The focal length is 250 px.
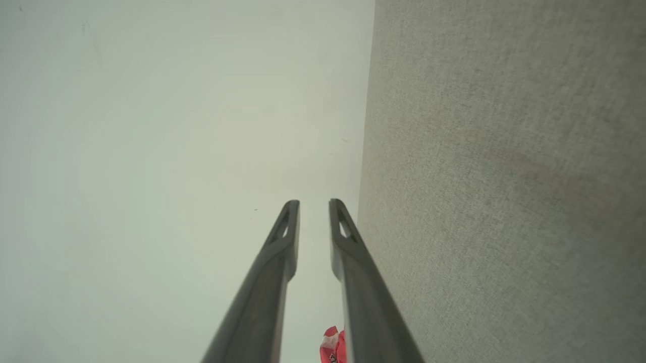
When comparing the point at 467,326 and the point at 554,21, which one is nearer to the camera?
the point at 554,21

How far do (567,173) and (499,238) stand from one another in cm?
5.5

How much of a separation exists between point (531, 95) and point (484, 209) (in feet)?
0.239

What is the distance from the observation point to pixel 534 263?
138mm

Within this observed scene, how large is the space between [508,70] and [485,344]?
184 mm

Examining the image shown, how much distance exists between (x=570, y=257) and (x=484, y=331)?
87 mm

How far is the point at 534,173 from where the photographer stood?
13.4cm

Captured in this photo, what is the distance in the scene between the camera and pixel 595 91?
0.104 meters

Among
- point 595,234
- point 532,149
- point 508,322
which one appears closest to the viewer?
point 595,234

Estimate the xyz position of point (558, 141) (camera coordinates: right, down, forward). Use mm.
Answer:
(119, -29, 121)

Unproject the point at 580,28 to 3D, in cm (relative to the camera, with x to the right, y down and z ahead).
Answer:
(11.8, -7.9, 10.6)

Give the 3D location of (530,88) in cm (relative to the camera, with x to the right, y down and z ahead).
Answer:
(11.3, -6.1, 13.1)

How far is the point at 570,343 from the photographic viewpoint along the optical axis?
4.69 inches

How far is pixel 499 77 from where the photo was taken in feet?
0.482

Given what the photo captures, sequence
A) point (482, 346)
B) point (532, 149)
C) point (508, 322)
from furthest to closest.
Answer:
point (482, 346)
point (508, 322)
point (532, 149)

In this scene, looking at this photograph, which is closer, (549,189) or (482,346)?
(549,189)

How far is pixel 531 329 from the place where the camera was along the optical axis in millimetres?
141

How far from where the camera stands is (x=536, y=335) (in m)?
0.138

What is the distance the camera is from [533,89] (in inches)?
5.09

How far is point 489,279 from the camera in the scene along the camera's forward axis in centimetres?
16.8

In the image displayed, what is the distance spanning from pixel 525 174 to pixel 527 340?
99 millimetres
